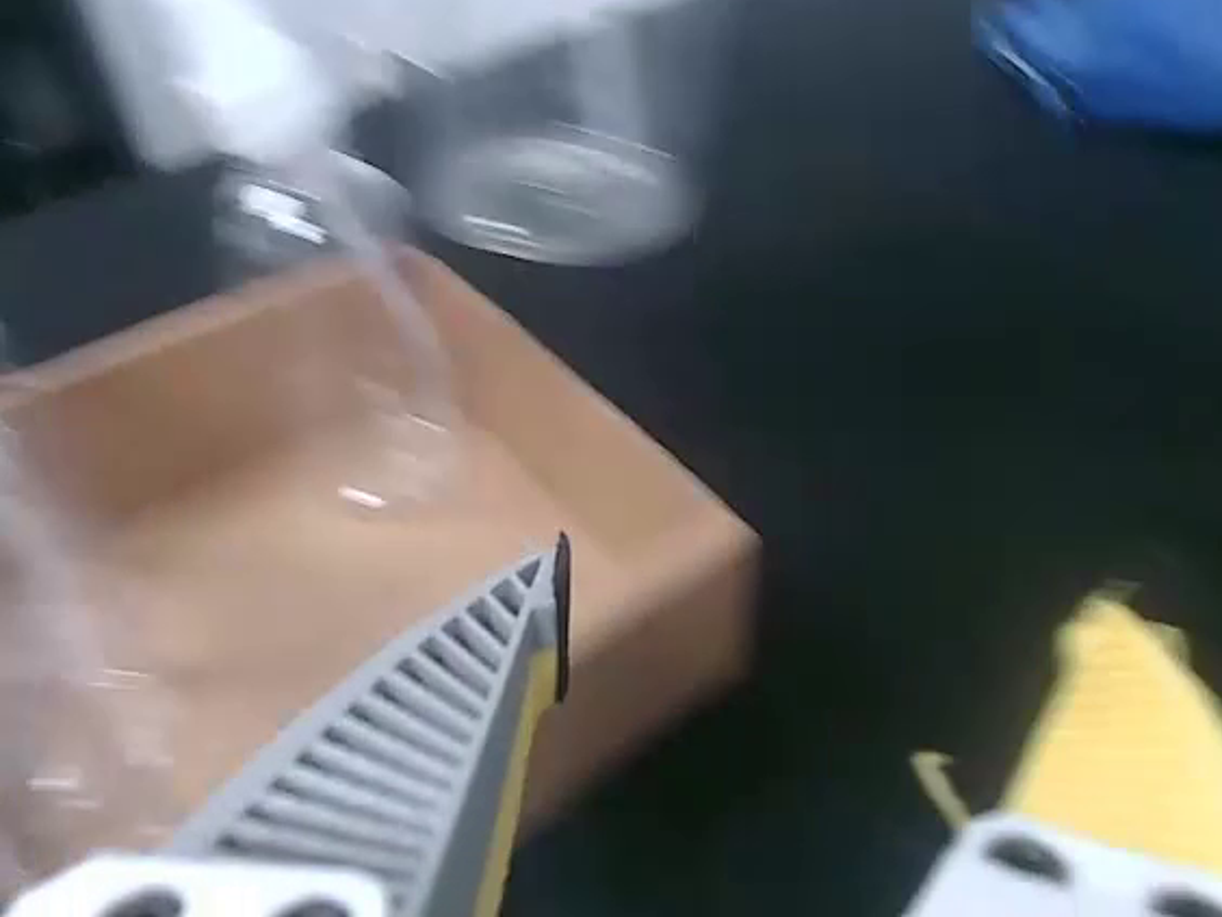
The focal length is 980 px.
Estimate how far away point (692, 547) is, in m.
0.201
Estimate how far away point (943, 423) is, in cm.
30.8
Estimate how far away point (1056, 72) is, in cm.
45.1
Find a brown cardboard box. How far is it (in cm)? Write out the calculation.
Position in the image: (239, 579)
Opposite edges: (127, 662), (645, 435)
Apparent size = √((645 - 127)² + (662 - 435)²) = 566 px
Real size ≈ 14.3 cm
Distance = focal length · real size / apparent size = 980 · 14.3 / 566 = 24.8 cm
